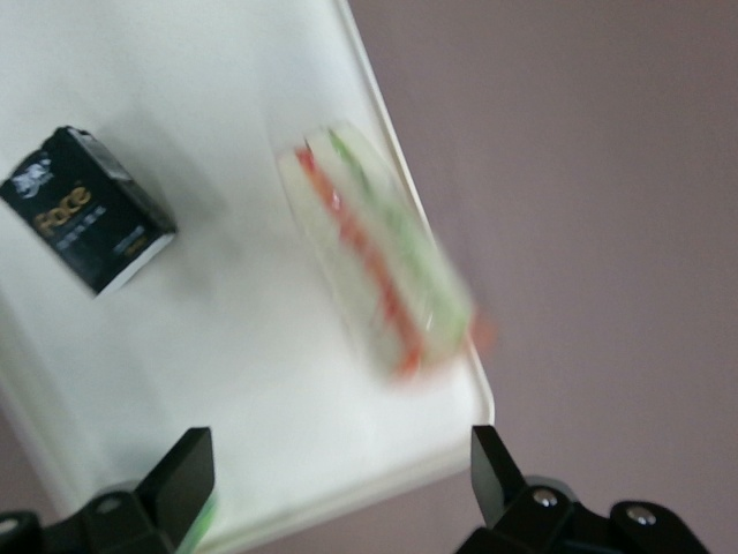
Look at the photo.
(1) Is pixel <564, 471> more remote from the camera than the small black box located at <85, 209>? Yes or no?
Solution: yes
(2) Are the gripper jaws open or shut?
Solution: Open, spread apart
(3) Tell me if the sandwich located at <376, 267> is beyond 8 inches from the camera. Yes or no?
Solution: yes
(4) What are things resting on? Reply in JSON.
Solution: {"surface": "white tray", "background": "plain mauve-brown surface"}
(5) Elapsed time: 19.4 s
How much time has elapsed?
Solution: The elapsed time is 19.4 seconds.
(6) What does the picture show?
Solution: A blurry sandwich and a small black box with gold lettering are in a white tray, with two black gripper jaws at the bottom edge.
